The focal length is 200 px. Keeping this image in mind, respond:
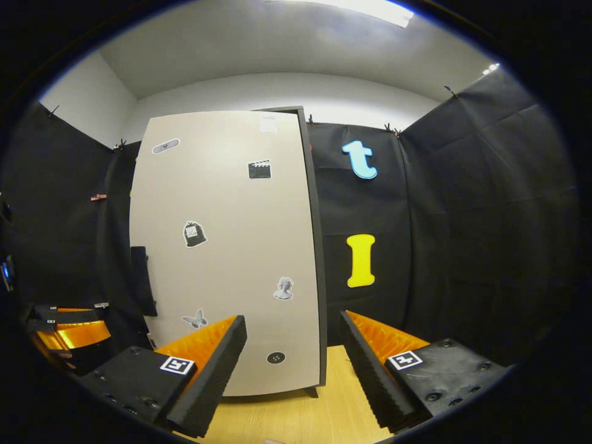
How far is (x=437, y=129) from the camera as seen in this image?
739 mm

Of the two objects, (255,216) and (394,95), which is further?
(394,95)

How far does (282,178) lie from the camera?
35.0 cm

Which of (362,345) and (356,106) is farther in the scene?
(356,106)

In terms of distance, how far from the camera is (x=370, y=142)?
1.068m

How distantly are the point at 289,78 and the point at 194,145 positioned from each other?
1715 millimetres

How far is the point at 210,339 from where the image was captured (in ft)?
0.320

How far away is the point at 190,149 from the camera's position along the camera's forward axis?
312mm

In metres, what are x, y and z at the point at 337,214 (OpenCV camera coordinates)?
(0.199, -0.039, 0.924)

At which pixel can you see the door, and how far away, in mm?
(235,247), 313 mm

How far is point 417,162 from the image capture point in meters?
0.948

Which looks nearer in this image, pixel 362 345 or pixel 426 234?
pixel 362 345

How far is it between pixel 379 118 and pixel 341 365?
1.715 meters

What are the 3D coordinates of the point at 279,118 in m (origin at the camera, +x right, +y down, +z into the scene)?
(-0.034, -0.256, 0.373)

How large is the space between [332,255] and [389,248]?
1.011 ft

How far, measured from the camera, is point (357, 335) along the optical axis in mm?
102

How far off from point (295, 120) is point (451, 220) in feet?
2.715

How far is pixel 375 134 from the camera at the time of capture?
3.603ft
